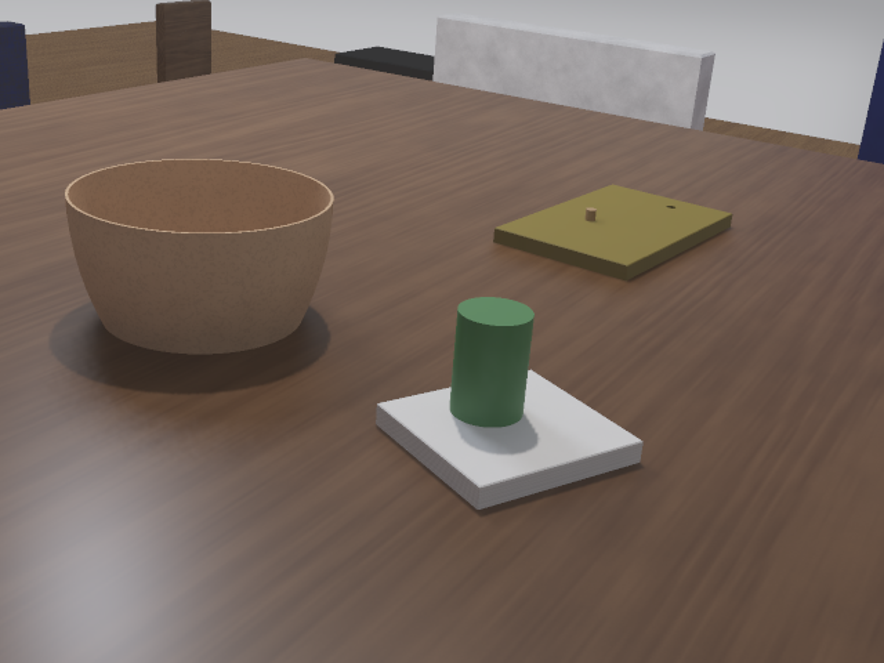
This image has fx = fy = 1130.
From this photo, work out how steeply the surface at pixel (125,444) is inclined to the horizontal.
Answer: 0 deg
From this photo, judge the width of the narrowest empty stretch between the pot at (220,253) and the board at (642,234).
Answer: 14.8 cm
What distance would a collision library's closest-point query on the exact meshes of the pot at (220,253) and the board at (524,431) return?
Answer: 8.1 cm
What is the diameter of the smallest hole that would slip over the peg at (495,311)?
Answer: 2.9 cm
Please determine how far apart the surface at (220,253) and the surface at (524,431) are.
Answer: 14.8 cm
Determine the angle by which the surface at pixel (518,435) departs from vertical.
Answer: 90 deg
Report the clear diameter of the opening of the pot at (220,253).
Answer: 11.8 cm
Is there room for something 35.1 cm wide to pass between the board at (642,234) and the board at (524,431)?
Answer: No
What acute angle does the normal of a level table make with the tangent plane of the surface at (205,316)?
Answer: 16 deg
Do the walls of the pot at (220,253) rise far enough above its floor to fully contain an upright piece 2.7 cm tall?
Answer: Yes
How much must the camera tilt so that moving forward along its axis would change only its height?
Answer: 67 deg
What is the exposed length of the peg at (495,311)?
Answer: 4.3 cm
